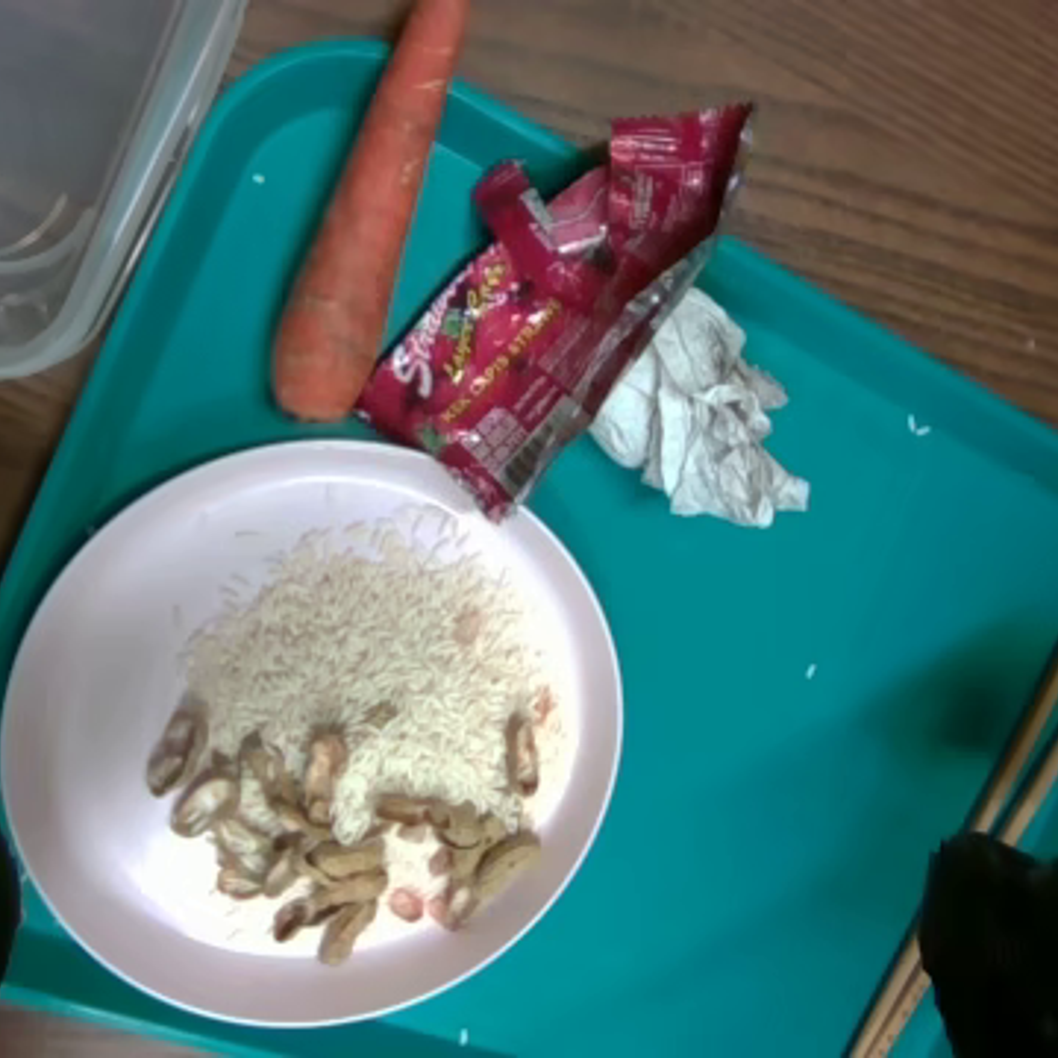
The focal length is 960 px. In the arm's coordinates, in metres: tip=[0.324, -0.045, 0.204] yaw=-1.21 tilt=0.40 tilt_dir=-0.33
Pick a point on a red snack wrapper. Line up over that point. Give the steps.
Red snack wrapper: pixel (486, 392)
Going straight down, the gripper lands at: (295, 544)
Error right in the image ≈ 0.056 m
Error up in the image ≈ 0.046 m
Image right, in the arm's axes = (cos(yaw), sin(yaw)) = (cos(-1.21), sin(-1.21)) = (0.353, -0.936)
Image up, in the arm's axes = (-sin(yaw), cos(yaw)) = (0.936, 0.353)
Move = error right * image right + error up * image up = 0.056 * (0.353, -0.936) + 0.046 * (0.936, 0.353) = (0.063, -0.036) m
Target = tip + move = (0.324, -0.045) + (0.063, -0.036) = (0.387, -0.081) m
Length of the move = sqrt(0.063^2 + (-0.036)^2) = 0.073 m
Lined up before the move (within 0.02 m)? 0.073 >= 0.02, so no
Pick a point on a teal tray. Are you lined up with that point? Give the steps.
Teal tray: pixel (709, 950)
Going straight down, the gripper lands at: (295, 544)
Error right in the image ≈ 0.152 m
Error up in the image ≈ -0.161 m
Image right, in the arm's axes = (cos(yaw), sin(yaw)) = (cos(-1.21), sin(-1.21)) = (0.353, -0.936)
Image up, in the arm's axes = (-sin(yaw), cos(yaw)) = (0.936, 0.353)
Move = error right * image right + error up * image up = 0.152 * (0.353, -0.936) + (-0.161) * (0.936, 0.353) = (-0.097, -0.199) m
Target = tip + move = (0.324, -0.045) + (-0.097, -0.199) = (0.227, -0.244) m
Length of the move = sqrt((-0.097)^2 + (-0.199)^2) = 0.221 m
Lined up (within 0.02 m)? 0.221 >= 0.02, so no
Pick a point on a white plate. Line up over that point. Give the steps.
White plate: pixel (198, 533)
Going straight down, the gripper lands at: (295, 544)
Error right in the image ≈ -0.028 m
Error up in the image ≈ 0.005 m
Image right, in the arm's axes = (cos(yaw), sin(yaw)) = (cos(-1.21), sin(-1.21)) = (0.353, -0.936)
Image up, in the arm's axes = (-sin(yaw), cos(yaw)) = (0.936, 0.353)
Move = error right * image right + error up * image up = -0.028 * (0.353, -0.936) + 0.005 * (0.936, 0.353) = (-0.005, 0.028) m
Target = tip + move = (0.324, -0.045) + (-0.005, 0.028) = (0.319, -0.017) m
Length of the move = sqrt((-0.005)^2 + 0.028^2) = 0.028 m
Lined up before the move (within 0.02 m)? 0.028 >= 0.02, so no
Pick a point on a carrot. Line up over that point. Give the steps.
Carrot: pixel (330, 333)
Going straight down, the gripper lands at: (295, 544)
Error right in the image ≈ 0.008 m
Error up in the image ≈ 0.062 m
Image right, in the arm's axes = (cos(yaw), sin(yaw)) = (cos(-1.21), sin(-1.21)) = (0.353, -0.936)
Image up, in the arm's axes = (-sin(yaw), cos(yaw)) = (0.936, 0.353)
Move = error right * image right + error up * image up = 0.008 * (0.353, -0.936) + 0.062 * (0.936, 0.353) = (0.061, 0.014) m
Target = tip + move = (0.324, -0.045) + (0.061, 0.014) = (0.385, -0.031) m
Length of the move = sqrt(0.061^2 + 0.014^2) = 0.063 m
Lined up before the move (within 0.02 m)? 0.063 >= 0.02, so no
